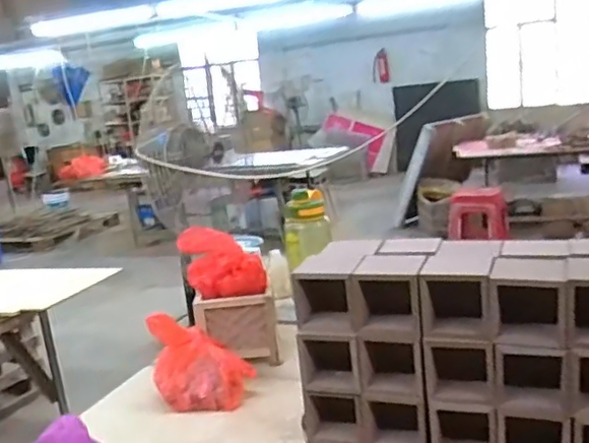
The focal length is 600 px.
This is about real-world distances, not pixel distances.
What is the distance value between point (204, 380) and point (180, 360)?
56 mm

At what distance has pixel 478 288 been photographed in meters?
0.52

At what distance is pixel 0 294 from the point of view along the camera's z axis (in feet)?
6.21

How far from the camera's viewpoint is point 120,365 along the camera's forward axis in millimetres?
2740

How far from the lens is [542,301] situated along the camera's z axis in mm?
510

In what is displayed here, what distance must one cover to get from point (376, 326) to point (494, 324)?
108 mm

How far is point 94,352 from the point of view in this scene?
2.72 meters

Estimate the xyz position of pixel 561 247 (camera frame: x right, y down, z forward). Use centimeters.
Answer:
(25.8, 2.5, 58.3)

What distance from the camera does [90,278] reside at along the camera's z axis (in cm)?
197.4

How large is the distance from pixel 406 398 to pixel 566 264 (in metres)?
0.19

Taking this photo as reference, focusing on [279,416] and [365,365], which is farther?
[279,416]

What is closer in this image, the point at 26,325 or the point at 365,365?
the point at 365,365

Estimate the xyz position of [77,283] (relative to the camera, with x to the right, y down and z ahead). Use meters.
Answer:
(-0.700, 0.202, 1.943)

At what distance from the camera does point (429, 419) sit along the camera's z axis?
1.846 ft

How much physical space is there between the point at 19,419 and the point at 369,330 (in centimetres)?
207.8

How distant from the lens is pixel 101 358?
2728 mm

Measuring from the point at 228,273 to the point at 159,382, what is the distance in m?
0.22

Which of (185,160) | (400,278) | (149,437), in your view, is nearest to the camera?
(400,278)

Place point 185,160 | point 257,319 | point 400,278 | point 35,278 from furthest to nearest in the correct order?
point 35,278
point 185,160
point 257,319
point 400,278

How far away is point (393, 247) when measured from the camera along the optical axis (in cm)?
63.6

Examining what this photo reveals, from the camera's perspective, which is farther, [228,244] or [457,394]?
[228,244]

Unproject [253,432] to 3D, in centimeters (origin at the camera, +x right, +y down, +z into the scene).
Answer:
(-5.9, 30.4, 86.8)

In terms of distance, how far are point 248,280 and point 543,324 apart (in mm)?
631
